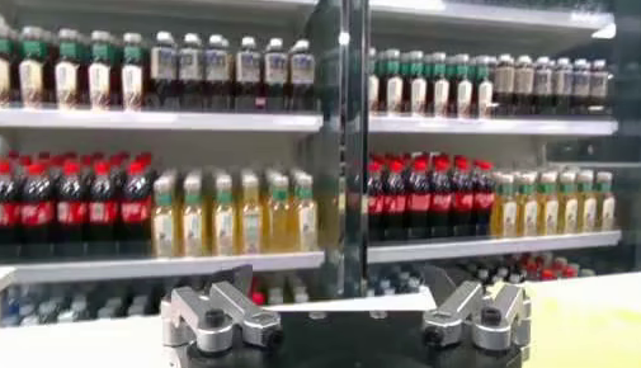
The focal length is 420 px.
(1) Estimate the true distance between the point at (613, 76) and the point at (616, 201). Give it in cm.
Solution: around 41 centimeters
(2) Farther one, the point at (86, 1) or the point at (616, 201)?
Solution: the point at (616, 201)
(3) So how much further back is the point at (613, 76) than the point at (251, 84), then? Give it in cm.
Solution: around 28 centimeters
